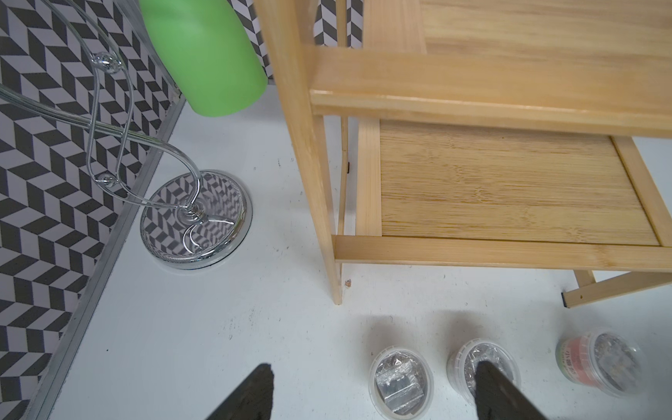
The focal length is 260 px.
<question>Checking: how far is the surface at (108, 211) from my camera right now?
A. 170.9 inches
B. 17.0 inches
C. 79.2 inches
D. 36.7 inches</question>
<answer>B</answer>
<question>Work out whether the surface at (527, 108) or the surface at (237, 329) is the more distant one.
A. the surface at (527, 108)
B. the surface at (237, 329)</question>
<answer>B</answer>
<question>What's the depth of the surface at (117, 98) in this frame?
A. 9.4 inches
B. 17.4 inches</question>
<answer>B</answer>
